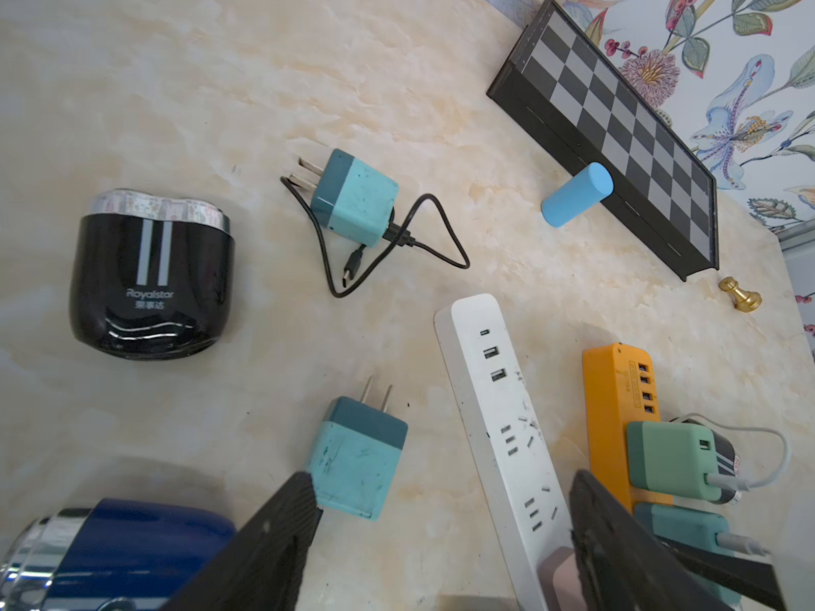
From the fingertips, the distance to the white power strip located at <495, 401> comes to 0.123 meters.
